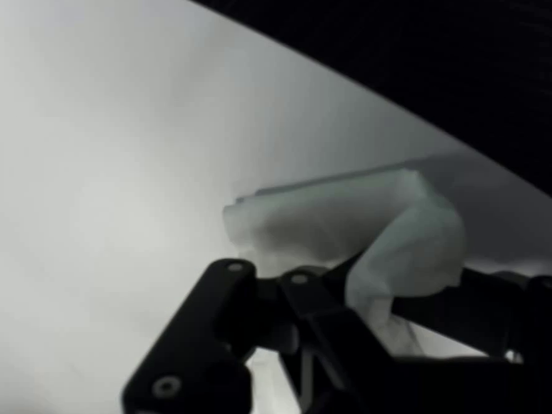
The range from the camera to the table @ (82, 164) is 0.168 metres.
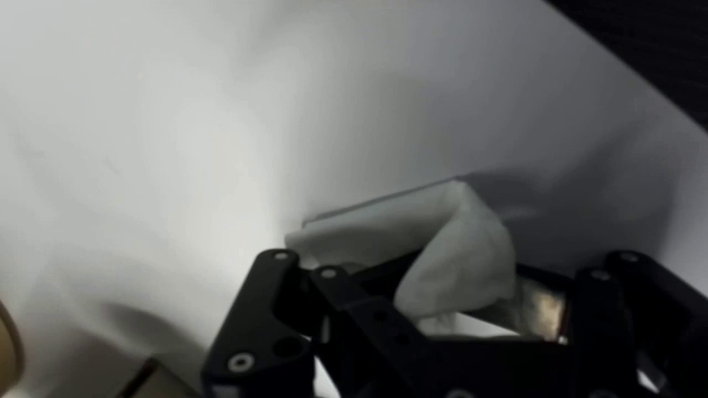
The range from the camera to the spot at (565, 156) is 0.130 metres.
